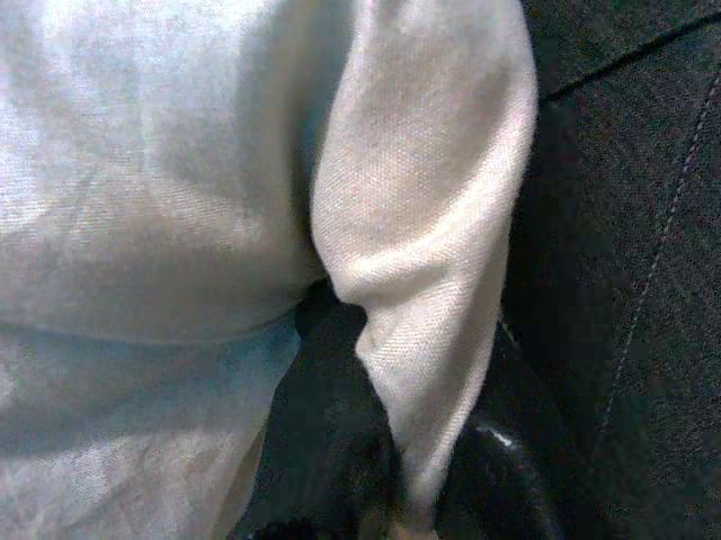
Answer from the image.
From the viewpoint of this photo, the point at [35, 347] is 6.9 centimeters away.
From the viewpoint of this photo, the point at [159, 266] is 6.3 centimeters away.
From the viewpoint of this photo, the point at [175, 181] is 6.0 centimeters away.
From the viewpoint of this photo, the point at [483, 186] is 5.6 centimeters away.
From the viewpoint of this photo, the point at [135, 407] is 8.5 centimeters away.
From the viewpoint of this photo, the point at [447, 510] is 6.0 centimeters away.
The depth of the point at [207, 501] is 8.8 centimeters.
